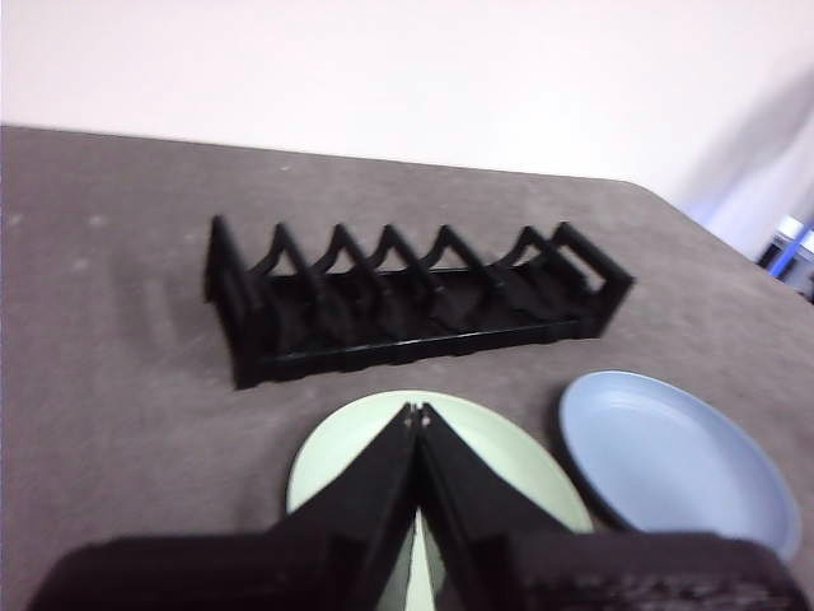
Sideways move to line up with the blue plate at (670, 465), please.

0.22 m to the right.

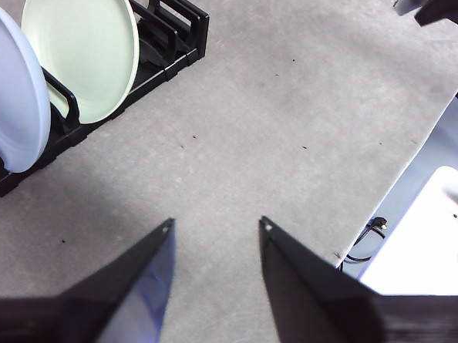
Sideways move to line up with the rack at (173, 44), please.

0.07 m to the left.

